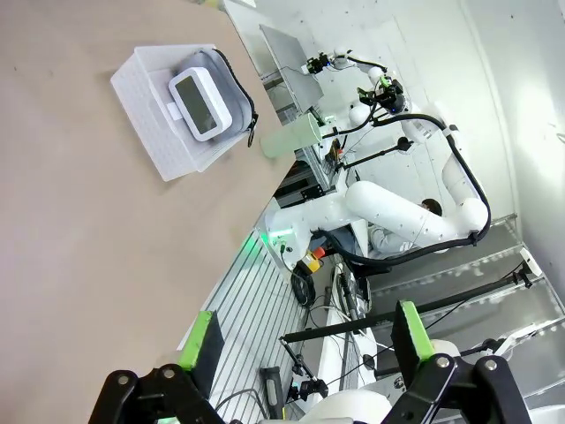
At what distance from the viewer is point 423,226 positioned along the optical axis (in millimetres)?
847

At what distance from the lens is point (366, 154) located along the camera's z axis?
315.6 centimetres

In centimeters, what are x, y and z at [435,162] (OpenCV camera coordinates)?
(165.5, -58.3, 317.0)

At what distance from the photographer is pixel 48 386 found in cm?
22.3

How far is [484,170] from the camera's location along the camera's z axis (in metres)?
2.997

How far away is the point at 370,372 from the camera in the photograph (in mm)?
1277

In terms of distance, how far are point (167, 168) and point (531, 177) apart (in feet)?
11.066

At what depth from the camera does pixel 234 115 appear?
2.014 feet

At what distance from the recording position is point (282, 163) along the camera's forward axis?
997 millimetres

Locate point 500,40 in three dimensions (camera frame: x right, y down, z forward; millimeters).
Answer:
(1921, -1560, 2051)

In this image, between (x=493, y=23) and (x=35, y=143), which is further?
(x=493, y=23)

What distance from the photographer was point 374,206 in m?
0.891

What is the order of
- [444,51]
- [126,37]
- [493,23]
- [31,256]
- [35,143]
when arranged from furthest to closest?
[444,51]
[493,23]
[126,37]
[35,143]
[31,256]

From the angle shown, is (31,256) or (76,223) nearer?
(31,256)

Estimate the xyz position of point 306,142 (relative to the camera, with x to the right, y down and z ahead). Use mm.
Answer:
(66, -202, 856)

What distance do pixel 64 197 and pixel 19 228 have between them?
0.238 feet

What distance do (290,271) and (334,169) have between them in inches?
59.51

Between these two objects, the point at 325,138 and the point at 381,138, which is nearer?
the point at 325,138

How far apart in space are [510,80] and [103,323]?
326.7cm

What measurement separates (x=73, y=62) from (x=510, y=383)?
1.776 feet

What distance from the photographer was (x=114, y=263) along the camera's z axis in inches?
13.98

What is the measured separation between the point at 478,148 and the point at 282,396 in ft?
10.412

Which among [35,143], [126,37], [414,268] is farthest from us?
[414,268]
